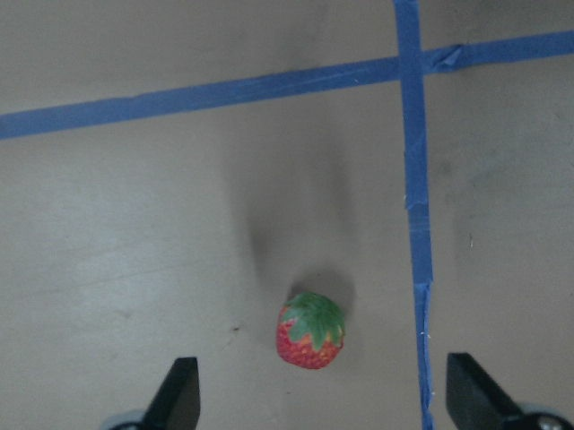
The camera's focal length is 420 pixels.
Up/down to aim the jaws at the strawberry (camera frame): Up.
